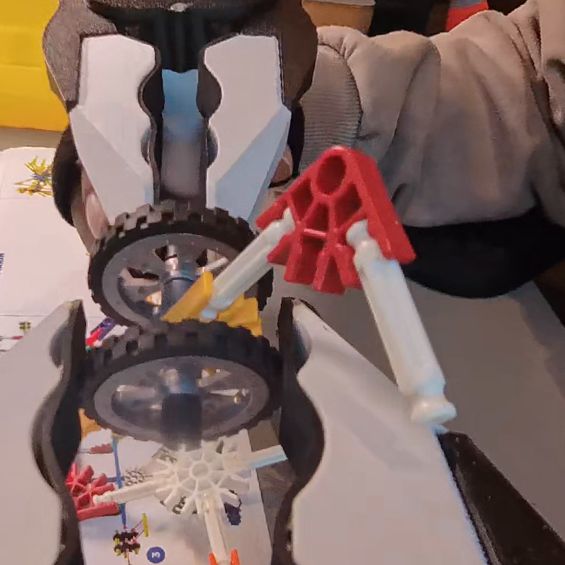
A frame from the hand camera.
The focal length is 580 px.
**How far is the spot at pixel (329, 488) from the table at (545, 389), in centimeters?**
About 27.3 cm apart.

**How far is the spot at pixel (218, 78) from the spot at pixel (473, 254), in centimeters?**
About 23.8 cm apart.

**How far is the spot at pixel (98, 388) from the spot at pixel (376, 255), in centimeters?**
About 6.0 cm apart.

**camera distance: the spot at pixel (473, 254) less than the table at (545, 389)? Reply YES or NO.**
NO

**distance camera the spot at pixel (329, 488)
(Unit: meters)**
Around 0.083 m.

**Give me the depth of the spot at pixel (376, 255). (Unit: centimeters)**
About 9.9 cm.

